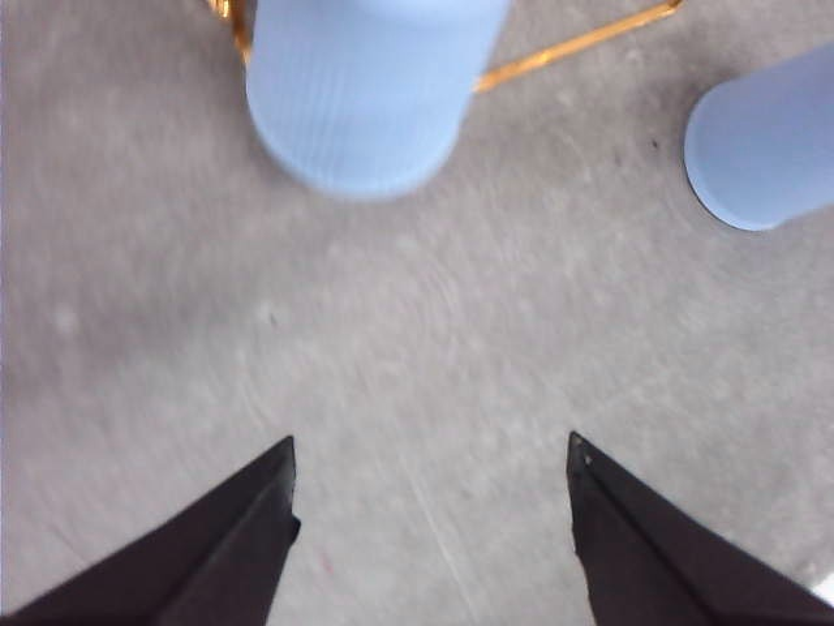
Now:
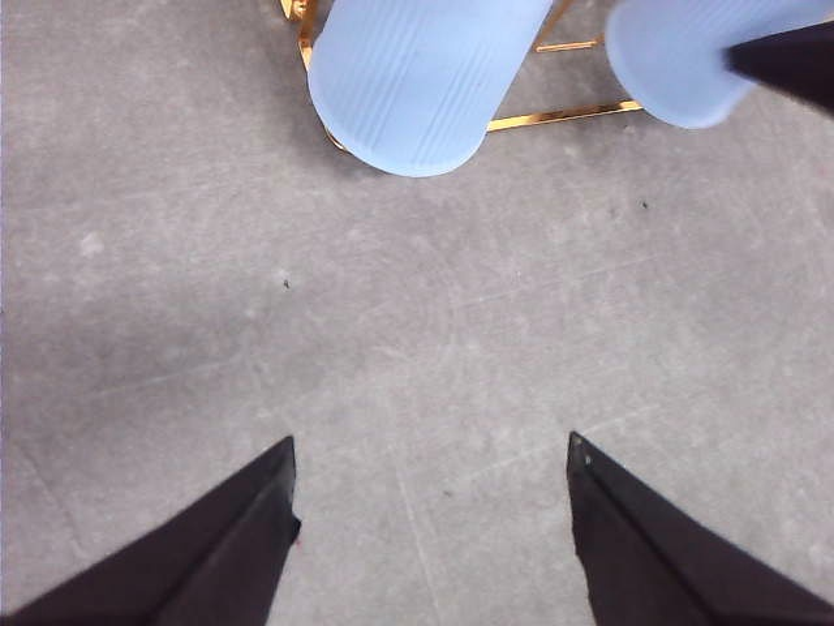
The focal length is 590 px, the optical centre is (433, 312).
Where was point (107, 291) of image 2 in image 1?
[96, 365]
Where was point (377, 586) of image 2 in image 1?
[408, 590]
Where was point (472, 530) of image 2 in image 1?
[494, 524]
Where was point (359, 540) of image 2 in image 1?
[385, 553]
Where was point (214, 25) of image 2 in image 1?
[137, 37]
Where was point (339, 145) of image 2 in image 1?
hidden
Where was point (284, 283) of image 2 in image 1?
[270, 319]
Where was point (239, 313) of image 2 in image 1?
[229, 359]
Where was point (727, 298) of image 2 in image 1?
[753, 233]
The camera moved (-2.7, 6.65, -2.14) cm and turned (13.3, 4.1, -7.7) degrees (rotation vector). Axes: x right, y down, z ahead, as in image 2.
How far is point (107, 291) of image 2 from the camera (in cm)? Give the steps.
In image 1: (96, 365)
Lens distortion: small
Without the rotation = (96, 365) rotated by (-13.3, -4.1, 7.7) degrees = (8, 460)
Shift in y = 460 − 291 = 169 px
Pixels from centre = 460 − 312 = 148 px
Depth = (focal length × move down − pixels from centre × move ahead) / shift = (590 × 6.65 − 148 × (-2.14)) / 169 = (3923.5 − (-316.72)) / 169 = 4240.22 / 169 = 25.1 cm
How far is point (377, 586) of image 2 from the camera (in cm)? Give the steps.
In image 1: (408, 590)
Lens distortion: small
Without the rotation = (408, 590) rotated by (-13.3, -4.1, 7.7) degrees = (305, 775)
Shift in y = 775 − 586 = 189 px
Pixels from centre = 775 − 312 = 463 px
Depth = (focal length × move down − pixels from centre × move ahead) / shift = (590 × 6.65 − 463 × (-2.14)) / 189 = (3923.5 − (-990.82)) / 189 = 4914.32 / 189 = 26.0 cm
